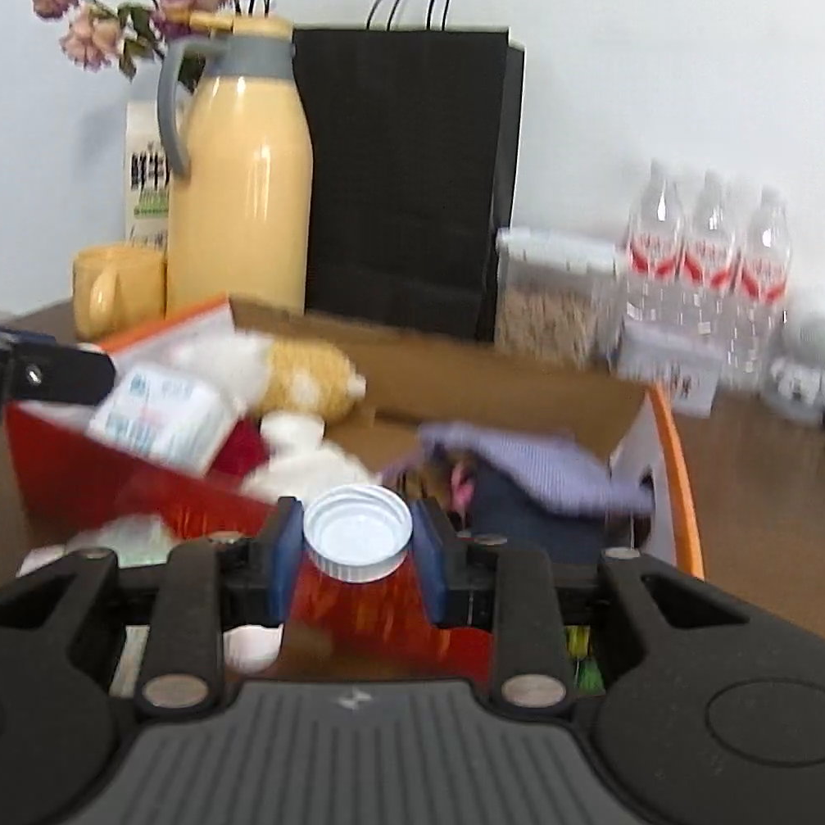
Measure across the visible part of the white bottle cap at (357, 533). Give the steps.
Actual size ~ 2.1 cm
Edges: (357, 484), (357, 582)
Apparent size = 582 - 484 = 98 px
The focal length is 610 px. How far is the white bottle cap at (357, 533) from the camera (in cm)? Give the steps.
Distance = focal length * actual size / apparent size = 610 * 2.1 / 98 = 13.1 cm
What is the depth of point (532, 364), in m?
0.398
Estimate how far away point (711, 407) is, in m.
0.529
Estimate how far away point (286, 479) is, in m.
0.340
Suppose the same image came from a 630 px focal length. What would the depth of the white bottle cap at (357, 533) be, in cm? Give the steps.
Distance = focal length * actual size / apparent size = 630 * 2.1 / 98 = 13.5 cm
